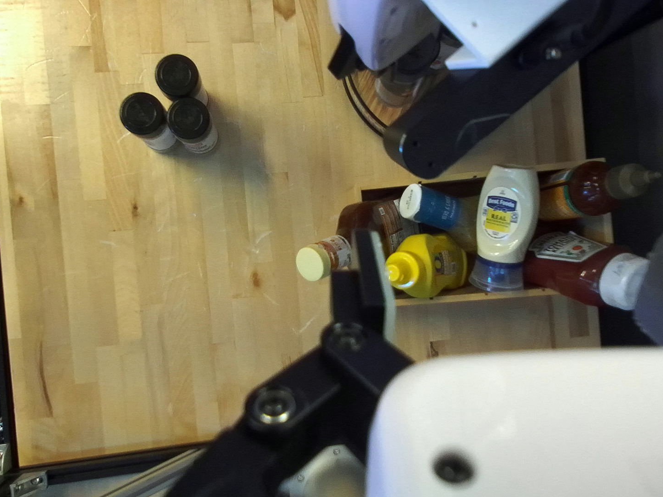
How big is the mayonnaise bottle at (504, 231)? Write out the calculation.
Actual size ≈ 13.8 cm
Edge pixels: (496, 290), (515, 165)
Size in pixels = √((515 − 496)² + (290 − 165)²) = 126 px
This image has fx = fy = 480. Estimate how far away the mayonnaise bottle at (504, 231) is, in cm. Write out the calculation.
Distance = focal length × actual size ÷ size in pixels = 480 × 13.8 ÷ 126 = 52.6 cm
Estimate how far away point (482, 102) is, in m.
0.252
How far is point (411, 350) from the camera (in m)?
0.641
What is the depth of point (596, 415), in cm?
7.6
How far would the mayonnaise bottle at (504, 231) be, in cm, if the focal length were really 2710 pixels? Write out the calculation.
Distance = focal length × actual size ÷ size in pixels = 2710 × 13.8 ÷ 126 = 296.8 cm
